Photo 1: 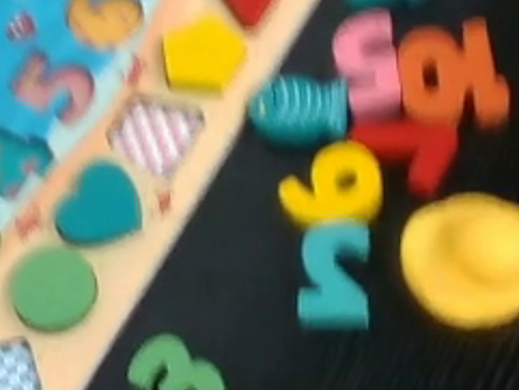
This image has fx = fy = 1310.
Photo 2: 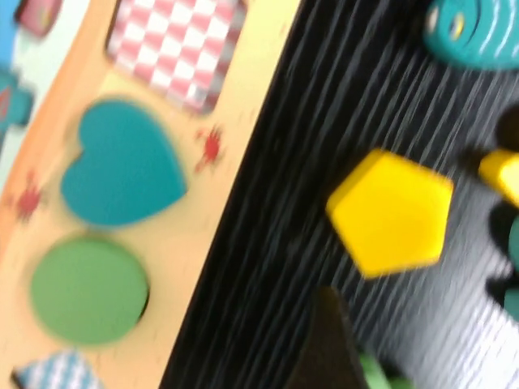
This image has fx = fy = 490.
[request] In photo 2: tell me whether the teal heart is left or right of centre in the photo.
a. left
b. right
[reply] a. left
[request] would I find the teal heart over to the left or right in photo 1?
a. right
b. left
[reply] b. left
